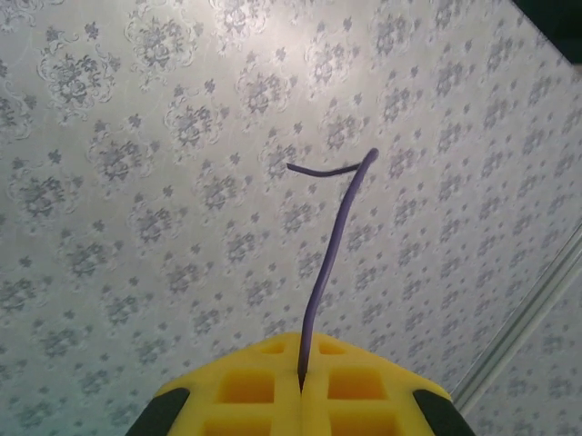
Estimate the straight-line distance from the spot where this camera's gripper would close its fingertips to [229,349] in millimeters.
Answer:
509

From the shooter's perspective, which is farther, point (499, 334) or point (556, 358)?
point (499, 334)

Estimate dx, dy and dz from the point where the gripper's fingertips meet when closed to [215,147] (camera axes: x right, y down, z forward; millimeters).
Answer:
(-95, -118, 324)

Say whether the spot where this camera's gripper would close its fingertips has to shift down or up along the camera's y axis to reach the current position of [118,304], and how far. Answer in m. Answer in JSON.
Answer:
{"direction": "down", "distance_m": 0.077}

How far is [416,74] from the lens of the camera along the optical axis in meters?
0.468

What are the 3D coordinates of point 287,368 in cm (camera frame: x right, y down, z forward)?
(-0.2, 3.0, 7.1)

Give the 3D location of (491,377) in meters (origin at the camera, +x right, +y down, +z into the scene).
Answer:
(0.475, 0.385, 0.855)

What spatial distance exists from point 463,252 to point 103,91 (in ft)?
2.053

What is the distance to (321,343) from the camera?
83 mm

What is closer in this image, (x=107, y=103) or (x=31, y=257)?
(x=107, y=103)

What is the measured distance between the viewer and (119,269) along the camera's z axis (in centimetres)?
43.9

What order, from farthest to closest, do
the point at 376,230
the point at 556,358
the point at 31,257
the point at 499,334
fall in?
1. the point at 499,334
2. the point at 556,358
3. the point at 376,230
4. the point at 31,257

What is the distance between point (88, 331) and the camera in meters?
0.460

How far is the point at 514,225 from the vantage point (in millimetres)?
685

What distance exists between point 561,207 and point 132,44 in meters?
0.804

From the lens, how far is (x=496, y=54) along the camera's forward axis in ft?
1.639

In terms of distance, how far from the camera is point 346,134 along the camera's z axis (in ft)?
1.544

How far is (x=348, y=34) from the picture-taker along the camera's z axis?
0.415 meters

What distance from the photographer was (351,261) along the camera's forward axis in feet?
1.876

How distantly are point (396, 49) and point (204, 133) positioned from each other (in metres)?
0.261

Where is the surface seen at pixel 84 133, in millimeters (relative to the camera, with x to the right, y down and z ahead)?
(-216, -87, 362)

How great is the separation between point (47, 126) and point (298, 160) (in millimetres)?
274

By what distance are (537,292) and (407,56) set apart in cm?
65.8

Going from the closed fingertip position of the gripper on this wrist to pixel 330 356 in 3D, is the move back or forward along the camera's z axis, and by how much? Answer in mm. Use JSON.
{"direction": "back", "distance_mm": 17}

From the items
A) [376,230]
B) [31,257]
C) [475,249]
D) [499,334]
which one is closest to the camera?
[31,257]

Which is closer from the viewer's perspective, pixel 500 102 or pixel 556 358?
pixel 500 102

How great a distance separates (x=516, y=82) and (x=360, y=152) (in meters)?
0.275
